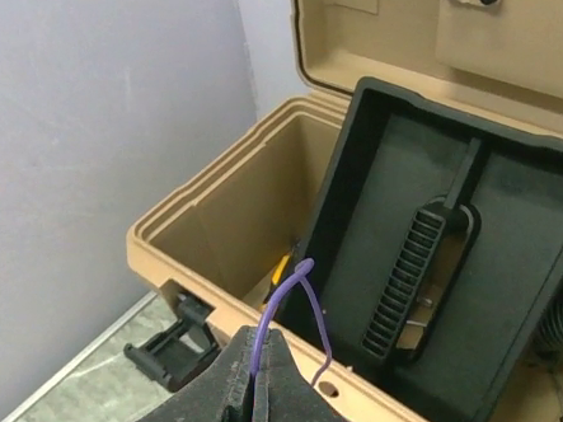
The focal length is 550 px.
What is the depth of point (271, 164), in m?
0.53
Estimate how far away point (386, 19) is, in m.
0.47
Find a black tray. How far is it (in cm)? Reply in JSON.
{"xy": [470, 184], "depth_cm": 43.0}
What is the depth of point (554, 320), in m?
0.41
